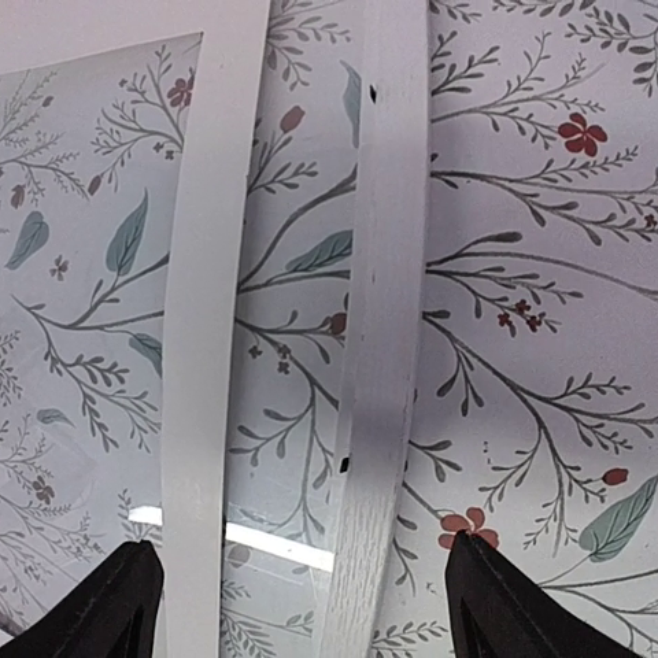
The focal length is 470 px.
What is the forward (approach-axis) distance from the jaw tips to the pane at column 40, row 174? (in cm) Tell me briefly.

Approx. 13.2 cm.

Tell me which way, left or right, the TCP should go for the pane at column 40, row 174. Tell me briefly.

Going by the photo, left.

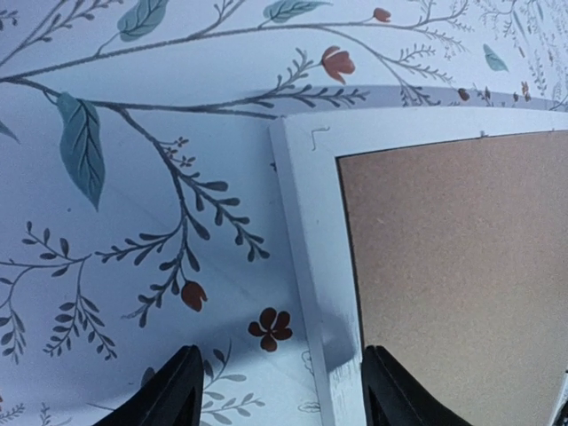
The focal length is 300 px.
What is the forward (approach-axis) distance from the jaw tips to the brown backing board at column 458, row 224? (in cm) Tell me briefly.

Approx. 4.5 cm.

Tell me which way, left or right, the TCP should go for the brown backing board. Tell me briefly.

Going by the photo, right.

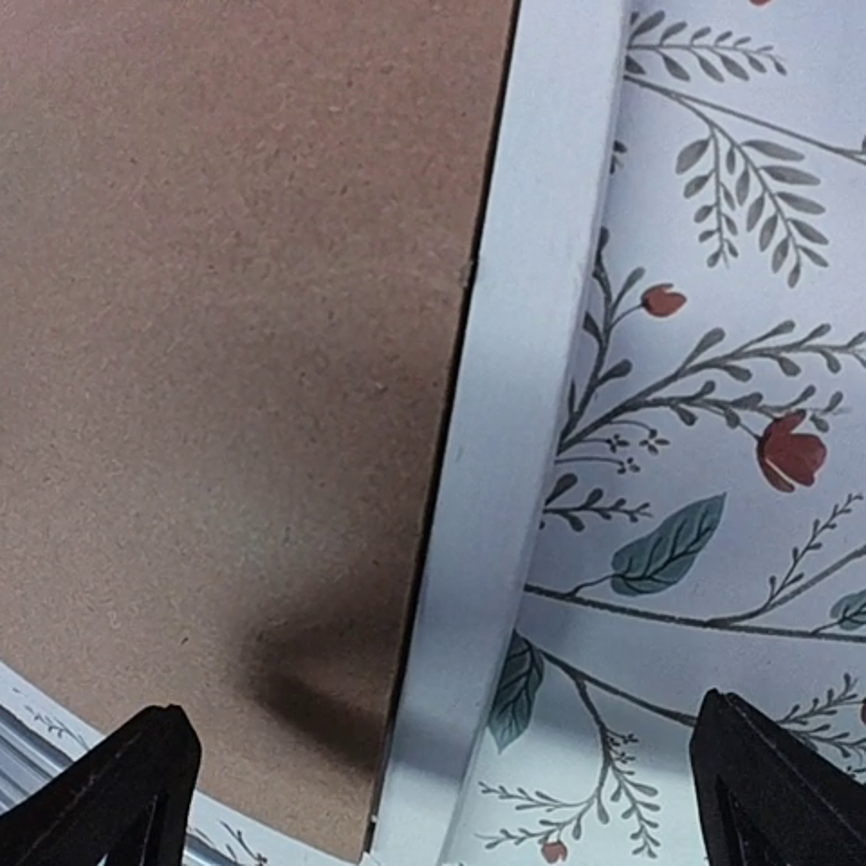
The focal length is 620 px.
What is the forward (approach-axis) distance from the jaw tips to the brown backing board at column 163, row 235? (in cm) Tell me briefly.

Approx. 4.1 cm.

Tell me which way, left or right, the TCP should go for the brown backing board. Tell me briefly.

Going by the photo, left.

